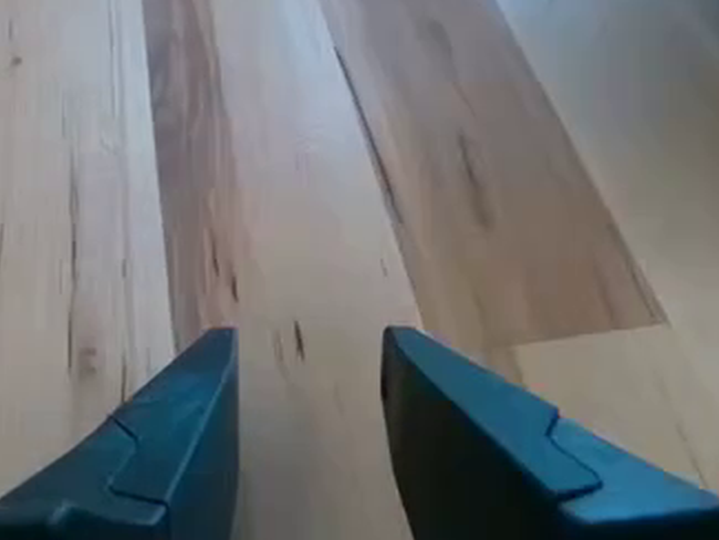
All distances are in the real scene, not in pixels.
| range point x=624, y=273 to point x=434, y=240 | 3.6 centimetres |
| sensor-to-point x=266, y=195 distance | 14.4 centimetres |
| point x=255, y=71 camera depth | 16.2 centimetres |
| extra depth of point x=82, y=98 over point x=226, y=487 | 6.6 centimetres |
